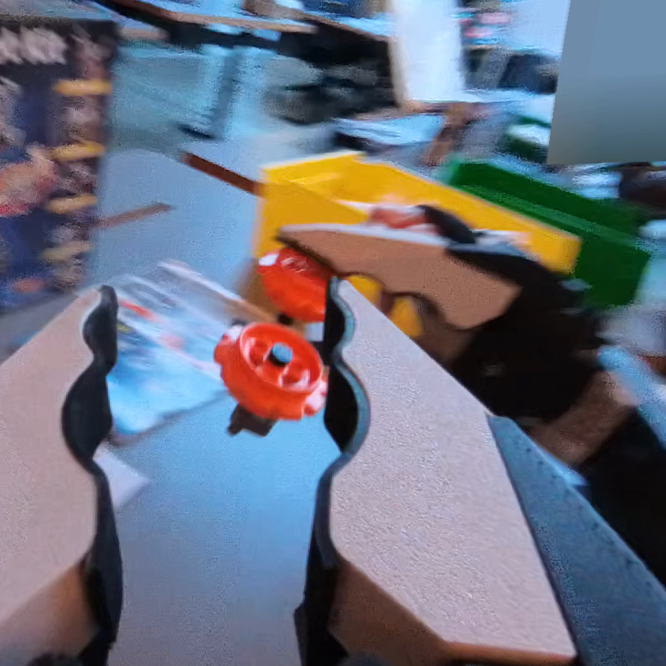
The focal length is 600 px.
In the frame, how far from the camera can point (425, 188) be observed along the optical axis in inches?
29.68

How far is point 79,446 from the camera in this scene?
9.2cm

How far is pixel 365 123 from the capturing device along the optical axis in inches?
60.22

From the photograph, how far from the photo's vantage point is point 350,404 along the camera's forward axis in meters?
0.102

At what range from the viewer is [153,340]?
0.475 meters
